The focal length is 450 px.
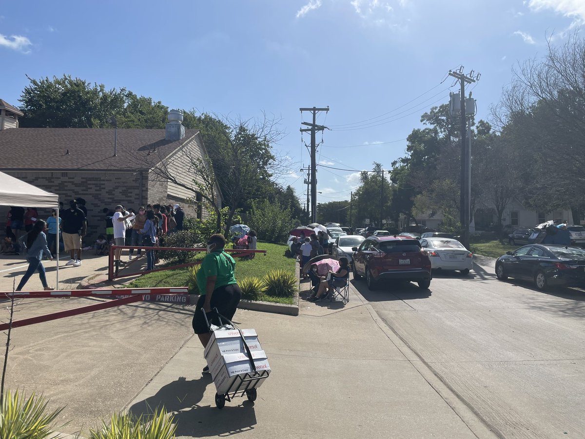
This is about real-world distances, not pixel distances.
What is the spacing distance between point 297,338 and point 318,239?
9.12 meters

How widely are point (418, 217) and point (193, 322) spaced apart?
64.4 metres

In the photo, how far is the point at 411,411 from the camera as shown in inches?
183

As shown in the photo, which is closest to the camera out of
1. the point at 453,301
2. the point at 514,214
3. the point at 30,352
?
the point at 30,352

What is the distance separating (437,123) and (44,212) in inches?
1999

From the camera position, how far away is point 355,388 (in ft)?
17.3

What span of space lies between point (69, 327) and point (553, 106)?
1801 centimetres

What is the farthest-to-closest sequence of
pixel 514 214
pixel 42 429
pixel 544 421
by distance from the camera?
pixel 514 214 → pixel 544 421 → pixel 42 429

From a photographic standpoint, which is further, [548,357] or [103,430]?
[548,357]

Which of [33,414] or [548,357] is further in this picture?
[548,357]

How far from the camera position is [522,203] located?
47.2 m

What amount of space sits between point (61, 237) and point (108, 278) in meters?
7.16

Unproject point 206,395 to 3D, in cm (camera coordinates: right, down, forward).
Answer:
(-91, 188, 486)

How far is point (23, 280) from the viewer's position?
905cm

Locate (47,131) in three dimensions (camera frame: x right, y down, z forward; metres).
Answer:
(-13.12, -4.71, 24.36)

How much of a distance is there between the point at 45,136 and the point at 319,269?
1889cm

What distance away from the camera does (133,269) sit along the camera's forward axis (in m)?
13.2

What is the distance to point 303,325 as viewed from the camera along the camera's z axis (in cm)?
847

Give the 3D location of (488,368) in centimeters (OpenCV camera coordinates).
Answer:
(263, 199, 609)

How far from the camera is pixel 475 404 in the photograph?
192 inches

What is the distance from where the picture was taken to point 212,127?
39.3 meters

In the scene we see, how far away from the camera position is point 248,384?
4.37 m

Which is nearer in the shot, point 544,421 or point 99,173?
point 544,421
